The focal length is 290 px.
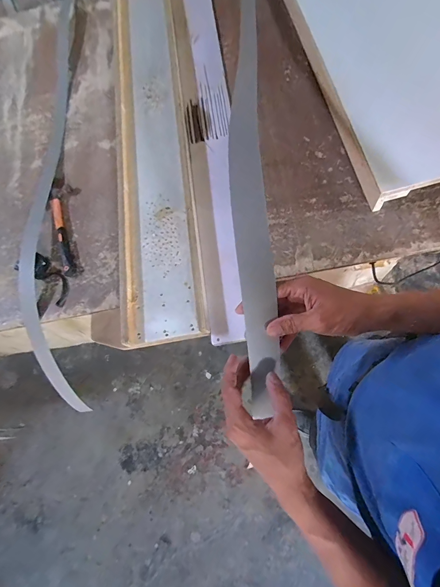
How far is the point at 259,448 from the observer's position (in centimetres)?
30.9

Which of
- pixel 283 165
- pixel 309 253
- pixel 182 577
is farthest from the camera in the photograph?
pixel 182 577

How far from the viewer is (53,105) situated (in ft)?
3.172

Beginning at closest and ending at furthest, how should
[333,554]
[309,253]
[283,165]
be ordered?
[333,554]
[309,253]
[283,165]

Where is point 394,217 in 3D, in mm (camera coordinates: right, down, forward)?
(402, -173, 652)

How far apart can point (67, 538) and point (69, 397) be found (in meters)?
0.875

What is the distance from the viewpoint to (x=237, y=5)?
95.4 cm

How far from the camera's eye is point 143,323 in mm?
666

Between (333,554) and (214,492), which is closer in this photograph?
(333,554)

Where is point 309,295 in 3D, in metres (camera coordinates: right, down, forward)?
(0.103, 0.003, 0.329)

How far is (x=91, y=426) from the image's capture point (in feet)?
4.507

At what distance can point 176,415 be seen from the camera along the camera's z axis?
136.2cm

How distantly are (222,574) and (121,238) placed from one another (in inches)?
52.26

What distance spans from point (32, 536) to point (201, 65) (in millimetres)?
1884

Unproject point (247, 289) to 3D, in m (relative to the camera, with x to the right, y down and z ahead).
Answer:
(0.033, -0.004, 0.341)

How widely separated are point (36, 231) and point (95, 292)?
0.236 meters

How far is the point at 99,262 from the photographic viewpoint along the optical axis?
0.767 meters

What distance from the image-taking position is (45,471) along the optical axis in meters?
1.344

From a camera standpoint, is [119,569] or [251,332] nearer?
[251,332]

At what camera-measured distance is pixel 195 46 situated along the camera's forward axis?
0.938m

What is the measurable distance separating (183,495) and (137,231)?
1.131m

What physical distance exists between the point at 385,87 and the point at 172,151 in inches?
42.27

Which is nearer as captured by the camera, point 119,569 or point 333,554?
point 333,554
